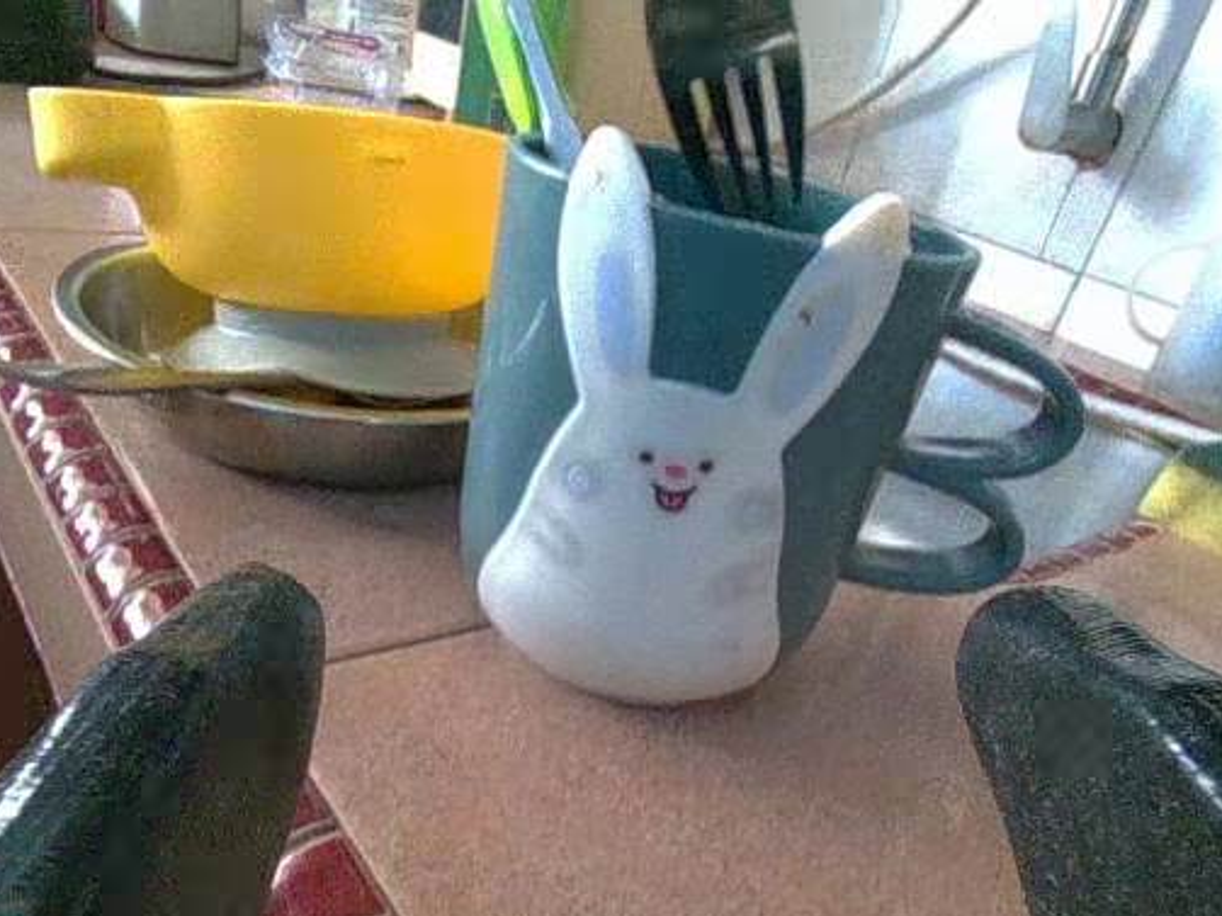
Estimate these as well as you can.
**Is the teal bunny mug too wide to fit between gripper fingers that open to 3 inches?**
yes

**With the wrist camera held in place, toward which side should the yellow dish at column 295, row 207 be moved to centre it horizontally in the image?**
right

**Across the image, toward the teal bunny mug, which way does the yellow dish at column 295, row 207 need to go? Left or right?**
right

